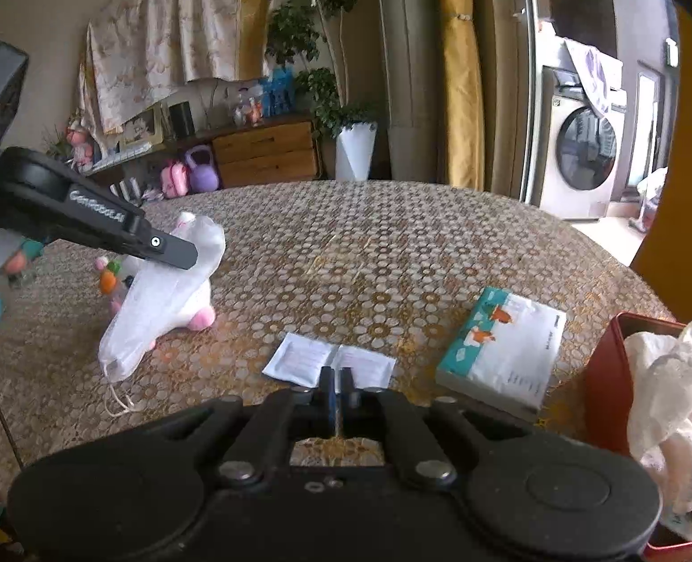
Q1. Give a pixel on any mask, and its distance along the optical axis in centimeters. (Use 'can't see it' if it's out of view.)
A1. x=164, y=305, 19.7 cm

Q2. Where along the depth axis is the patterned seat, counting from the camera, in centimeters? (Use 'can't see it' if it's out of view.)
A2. can't see it

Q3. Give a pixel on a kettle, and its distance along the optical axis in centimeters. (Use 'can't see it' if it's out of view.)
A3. can't see it

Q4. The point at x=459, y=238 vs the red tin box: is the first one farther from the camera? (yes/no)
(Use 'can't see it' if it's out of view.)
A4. yes

